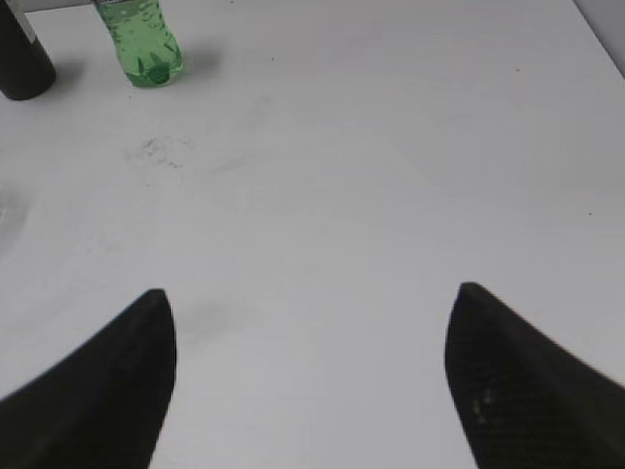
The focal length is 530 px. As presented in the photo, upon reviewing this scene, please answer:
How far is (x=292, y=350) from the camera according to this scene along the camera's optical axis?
1.174 ft

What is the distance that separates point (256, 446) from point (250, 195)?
0.20 meters

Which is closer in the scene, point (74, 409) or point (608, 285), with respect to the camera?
point (74, 409)

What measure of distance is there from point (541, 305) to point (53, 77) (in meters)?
0.52

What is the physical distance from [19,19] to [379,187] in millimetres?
376

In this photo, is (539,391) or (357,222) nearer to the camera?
(539,391)

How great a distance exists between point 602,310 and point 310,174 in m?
0.24

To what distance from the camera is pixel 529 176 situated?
0.42 meters

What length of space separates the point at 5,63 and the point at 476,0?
1.579 feet

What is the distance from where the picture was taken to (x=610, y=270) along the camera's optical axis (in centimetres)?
36.9

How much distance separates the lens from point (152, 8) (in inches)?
19.18

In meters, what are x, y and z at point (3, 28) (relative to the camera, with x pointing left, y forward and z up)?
(0.285, 0.495, 0.190)

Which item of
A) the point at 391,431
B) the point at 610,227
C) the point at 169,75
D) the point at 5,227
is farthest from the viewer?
the point at 169,75

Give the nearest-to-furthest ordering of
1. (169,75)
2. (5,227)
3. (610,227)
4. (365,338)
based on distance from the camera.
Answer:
1. (365,338)
2. (610,227)
3. (5,227)
4. (169,75)

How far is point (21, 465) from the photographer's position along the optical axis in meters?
0.06

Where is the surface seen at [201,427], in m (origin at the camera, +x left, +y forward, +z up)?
(0.068, 0.336, -0.119)

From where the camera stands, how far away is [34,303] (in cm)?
40.2

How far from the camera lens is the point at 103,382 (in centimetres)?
8.3

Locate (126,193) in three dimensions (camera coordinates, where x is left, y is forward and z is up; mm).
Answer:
(158, 457, 35)

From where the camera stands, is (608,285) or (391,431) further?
(608,285)

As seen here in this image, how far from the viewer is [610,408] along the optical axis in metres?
0.07

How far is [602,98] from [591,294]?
0.20m

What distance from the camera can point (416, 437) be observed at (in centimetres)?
31.9
